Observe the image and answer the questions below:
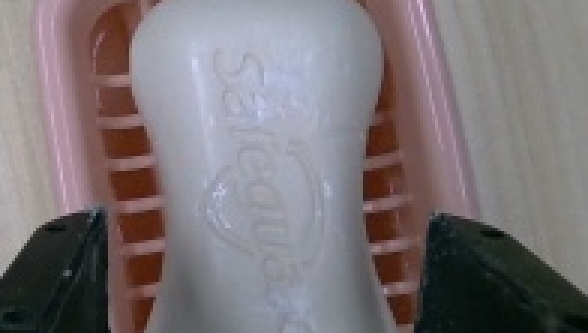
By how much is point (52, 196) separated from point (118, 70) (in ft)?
0.142

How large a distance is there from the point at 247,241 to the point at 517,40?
0.101 m

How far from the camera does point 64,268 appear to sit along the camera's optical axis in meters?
0.077

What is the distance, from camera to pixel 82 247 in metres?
0.085

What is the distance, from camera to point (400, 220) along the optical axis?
154mm

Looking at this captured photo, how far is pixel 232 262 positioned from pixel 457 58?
0.092m

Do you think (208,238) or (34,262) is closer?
(34,262)

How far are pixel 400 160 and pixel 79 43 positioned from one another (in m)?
0.074

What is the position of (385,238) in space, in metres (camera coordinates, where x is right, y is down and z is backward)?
(0.021, 0.017, -0.155)

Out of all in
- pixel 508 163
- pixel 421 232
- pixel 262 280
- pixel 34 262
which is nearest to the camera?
pixel 34 262

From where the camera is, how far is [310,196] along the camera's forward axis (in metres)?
0.121

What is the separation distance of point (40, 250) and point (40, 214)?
79 mm

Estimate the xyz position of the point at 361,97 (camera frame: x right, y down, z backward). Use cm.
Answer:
(1.2, -1.3, -12.9)

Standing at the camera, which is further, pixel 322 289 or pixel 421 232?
pixel 421 232

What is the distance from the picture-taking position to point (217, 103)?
0.398 feet

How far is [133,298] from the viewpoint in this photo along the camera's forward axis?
0.130 metres

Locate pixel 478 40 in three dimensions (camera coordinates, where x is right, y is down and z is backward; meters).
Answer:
(0.047, -0.032, -0.179)

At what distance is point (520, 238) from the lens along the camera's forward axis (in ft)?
0.573

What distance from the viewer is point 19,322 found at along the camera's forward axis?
0.218 ft

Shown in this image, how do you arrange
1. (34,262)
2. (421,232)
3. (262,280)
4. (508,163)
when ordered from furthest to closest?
(508,163) > (421,232) > (262,280) > (34,262)

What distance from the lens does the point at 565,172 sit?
17.9 centimetres

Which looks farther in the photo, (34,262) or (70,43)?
(70,43)

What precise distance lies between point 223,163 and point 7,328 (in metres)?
0.061
